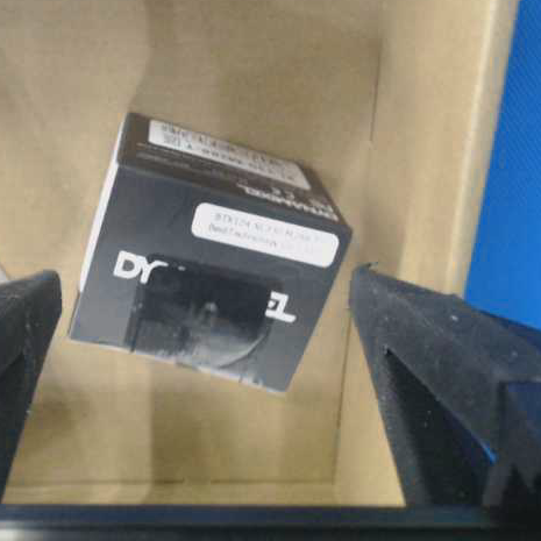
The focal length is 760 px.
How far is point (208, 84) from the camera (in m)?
0.21
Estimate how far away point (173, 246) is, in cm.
17.9
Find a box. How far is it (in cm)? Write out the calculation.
Location: (211, 267)
Endpoints: (94, 223), (329, 292)
Apparent size = √((329 − 94)² + (292 − 223)²) = 245 px
Actual size ≈ 5.9 cm
Distance from the camera = focal length × actual size ÷ apparent size = 760 × 5.9 ÷ 245 = 18.3 cm
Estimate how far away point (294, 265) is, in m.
0.18
